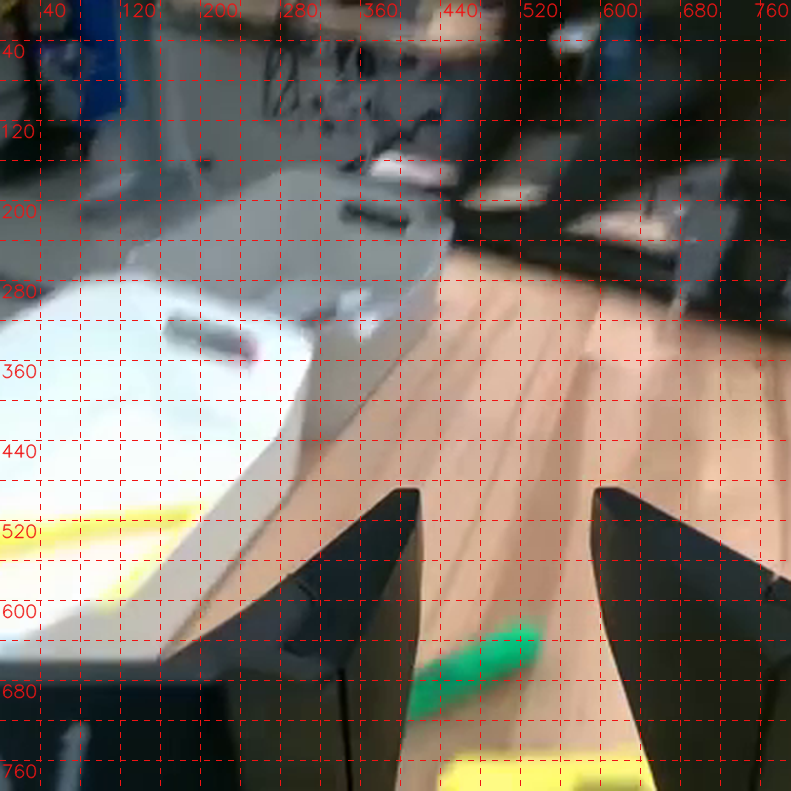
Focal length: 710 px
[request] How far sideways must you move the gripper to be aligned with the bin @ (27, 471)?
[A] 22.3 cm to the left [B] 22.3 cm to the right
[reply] [A] 22.3 cm to the left
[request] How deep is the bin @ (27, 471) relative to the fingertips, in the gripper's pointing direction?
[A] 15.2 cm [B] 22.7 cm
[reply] [B] 22.7 cm
